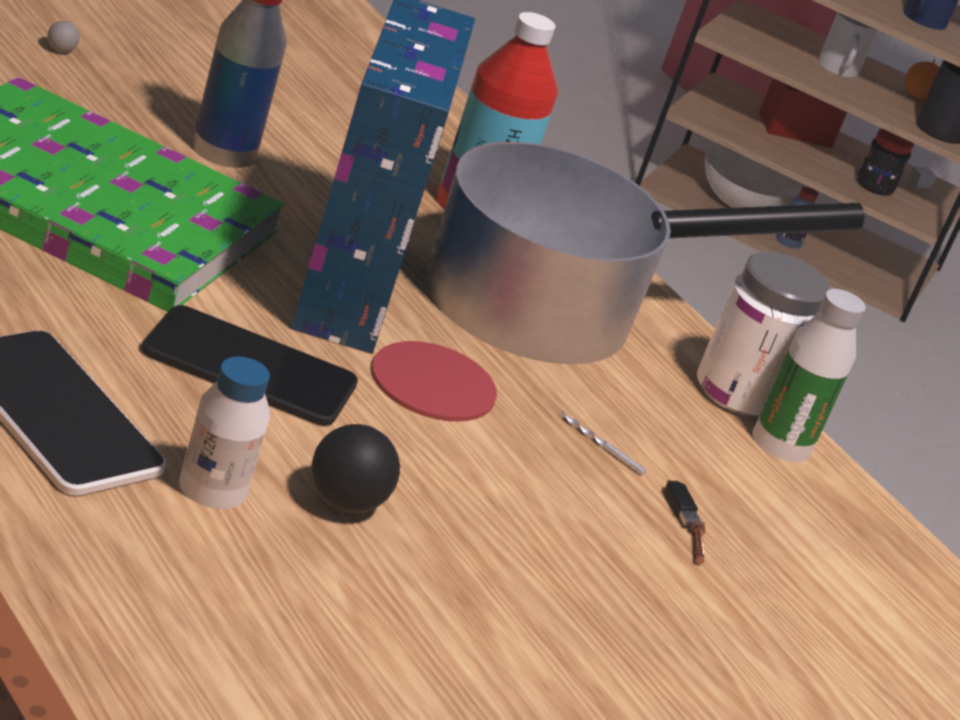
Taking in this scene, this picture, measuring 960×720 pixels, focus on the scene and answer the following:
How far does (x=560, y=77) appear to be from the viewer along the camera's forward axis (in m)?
3.888

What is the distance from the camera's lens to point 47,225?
1.473m

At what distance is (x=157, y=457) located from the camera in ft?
4.288

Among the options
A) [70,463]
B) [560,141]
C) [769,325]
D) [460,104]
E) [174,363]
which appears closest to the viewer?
[70,463]

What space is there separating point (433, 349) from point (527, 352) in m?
0.077

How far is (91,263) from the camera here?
1472 mm

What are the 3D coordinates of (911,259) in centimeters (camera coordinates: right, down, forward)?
(75.6, -17.6, 364.1)

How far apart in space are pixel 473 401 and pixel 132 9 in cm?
59.7

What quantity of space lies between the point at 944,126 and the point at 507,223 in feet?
5.991

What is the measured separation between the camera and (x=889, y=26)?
328.1cm

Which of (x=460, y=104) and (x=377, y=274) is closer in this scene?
(x=377, y=274)

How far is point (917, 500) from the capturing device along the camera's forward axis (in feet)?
9.828

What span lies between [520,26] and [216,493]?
0.529 meters

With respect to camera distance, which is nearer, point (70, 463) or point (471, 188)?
point (70, 463)

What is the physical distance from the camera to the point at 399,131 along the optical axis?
140.3 cm

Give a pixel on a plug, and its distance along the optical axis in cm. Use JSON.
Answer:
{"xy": [681, 502], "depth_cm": 143.3}

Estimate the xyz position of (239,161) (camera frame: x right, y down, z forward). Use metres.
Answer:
(-0.193, -0.159, 1.666)

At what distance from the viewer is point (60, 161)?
1.544 metres
